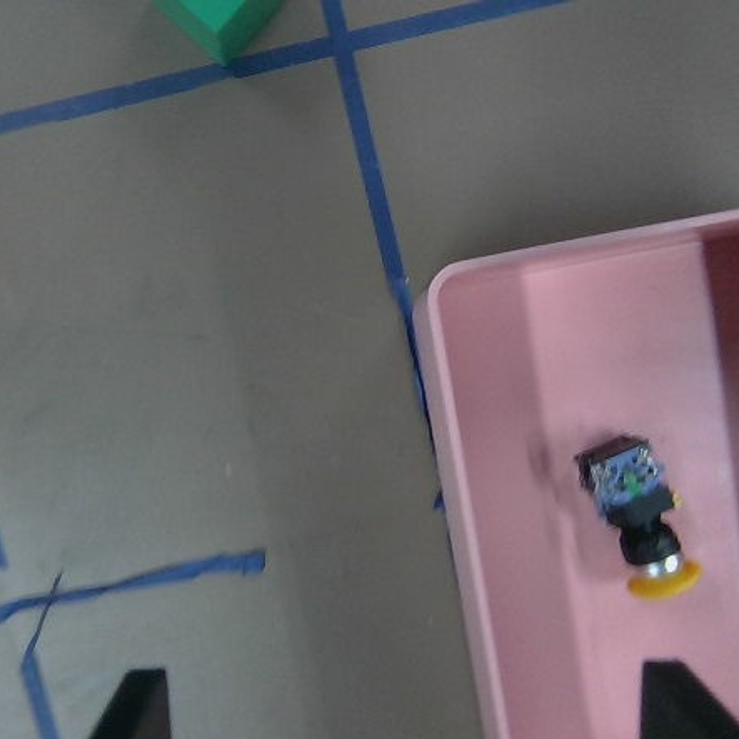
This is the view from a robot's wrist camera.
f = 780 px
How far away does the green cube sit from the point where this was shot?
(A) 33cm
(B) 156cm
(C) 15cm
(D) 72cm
(A) 33cm
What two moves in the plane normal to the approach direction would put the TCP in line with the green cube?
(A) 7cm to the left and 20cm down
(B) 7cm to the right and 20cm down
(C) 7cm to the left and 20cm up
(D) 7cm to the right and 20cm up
(C) 7cm to the left and 20cm up
